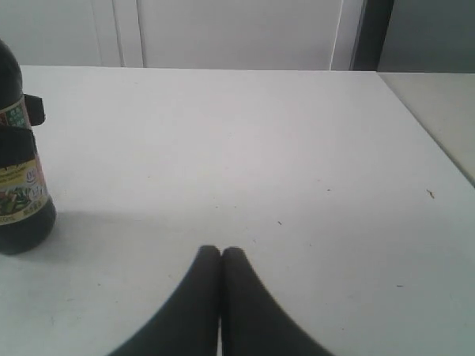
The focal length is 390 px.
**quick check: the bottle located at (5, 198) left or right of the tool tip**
left

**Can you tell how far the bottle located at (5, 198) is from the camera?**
303 mm

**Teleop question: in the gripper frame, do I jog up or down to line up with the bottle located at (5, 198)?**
down

